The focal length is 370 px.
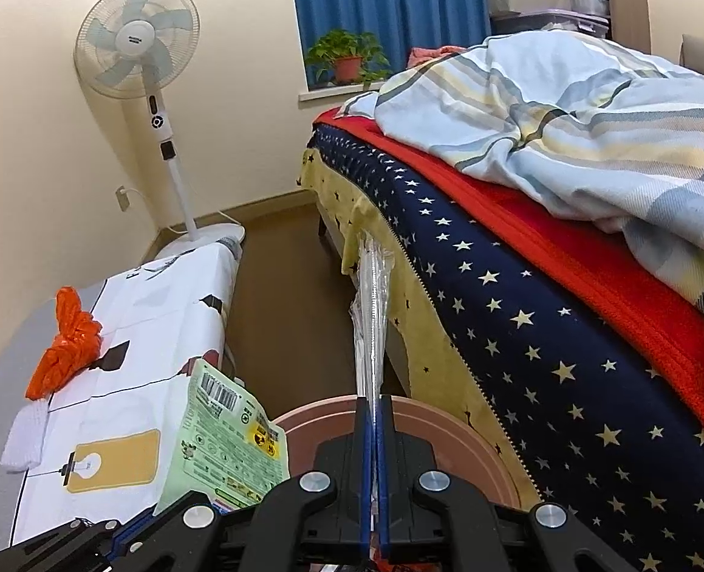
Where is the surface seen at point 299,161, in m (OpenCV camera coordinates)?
(-0.229, -0.543, 1.556)

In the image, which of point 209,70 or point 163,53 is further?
point 209,70

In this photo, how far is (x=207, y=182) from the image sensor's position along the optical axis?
147.6 centimetres

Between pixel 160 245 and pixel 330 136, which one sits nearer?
pixel 330 136

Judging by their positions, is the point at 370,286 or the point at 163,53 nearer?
the point at 370,286

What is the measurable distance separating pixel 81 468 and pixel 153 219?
1454 mm

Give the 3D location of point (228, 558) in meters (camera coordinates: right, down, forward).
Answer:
(-0.027, 0.055, 0.059)

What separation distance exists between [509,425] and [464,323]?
0.258ft

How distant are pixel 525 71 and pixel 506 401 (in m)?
0.468

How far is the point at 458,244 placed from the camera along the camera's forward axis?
25.9 cm

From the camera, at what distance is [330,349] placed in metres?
0.911

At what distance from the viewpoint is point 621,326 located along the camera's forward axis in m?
0.143

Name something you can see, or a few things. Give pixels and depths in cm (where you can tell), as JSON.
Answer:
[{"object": "clear plastic sleeve", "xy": [371, 309]}, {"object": "standing fan", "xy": [142, 48], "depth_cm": 87.5}, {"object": "bed", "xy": [585, 334], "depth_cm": 15.7}, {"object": "bin", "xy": [470, 449], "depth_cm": 28.2}]

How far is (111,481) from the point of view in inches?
9.46

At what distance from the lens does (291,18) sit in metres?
1.228

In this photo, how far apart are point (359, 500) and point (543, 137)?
38.4 centimetres

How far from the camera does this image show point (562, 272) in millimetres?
186

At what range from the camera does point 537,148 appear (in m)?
0.321
